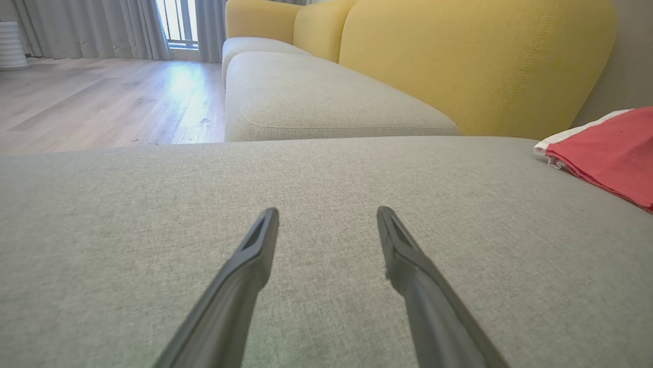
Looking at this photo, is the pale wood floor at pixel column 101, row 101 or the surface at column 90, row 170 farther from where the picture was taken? The pale wood floor at pixel column 101, row 101.
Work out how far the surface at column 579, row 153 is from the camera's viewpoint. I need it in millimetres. 306 mm.
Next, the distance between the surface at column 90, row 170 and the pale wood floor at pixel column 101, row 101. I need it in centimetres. 179 cm.
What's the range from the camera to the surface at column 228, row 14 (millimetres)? 2166 mm.
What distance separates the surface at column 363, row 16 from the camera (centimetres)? 116 cm.
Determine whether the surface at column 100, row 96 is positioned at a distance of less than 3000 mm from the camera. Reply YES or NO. YES.
